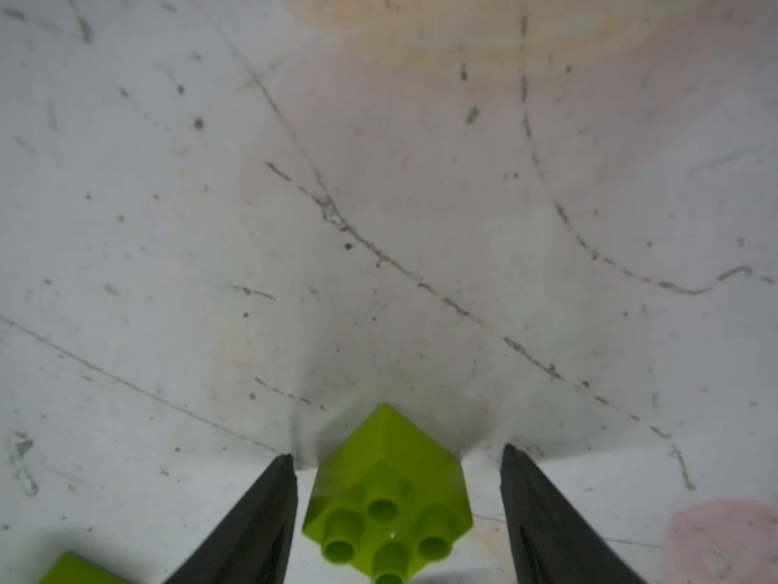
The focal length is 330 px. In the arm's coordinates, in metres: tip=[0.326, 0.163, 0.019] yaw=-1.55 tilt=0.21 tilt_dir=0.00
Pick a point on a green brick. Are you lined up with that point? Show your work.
Green brick: at (387, 485)
Going straight down, the gripper lands at: (398, 475)
Error right in the image ≈ -0.003 m
Error up in the image ≈ 0.012 m, after correcting for the viewing angle (in raw pixels, the point is below the landing spot)
Image right, in the arm's axes = (cos(yaw), sin(yaw)) = (cos(-1.55), sin(-1.55)) = (0.021, -1.000)
Image up, in the arm's axes = (-sin(yaw), cos(yaw)) = (1.000, 0.021)
Move = error right * image right + error up * image up = -0.003 * (0.021, -1.000) + 0.012 * (1.000, 0.021) = (0.012, 0.003) m
Goal = tip + move = (0.326, 0.163) + (0.012, 0.003) = (0.338, 0.166) m
Length of the move = sqrt(0.012^2 + 0.003^2) = 0.012 m
Lined up (within 0.02 m)? 0.012 < 0.02, so yes
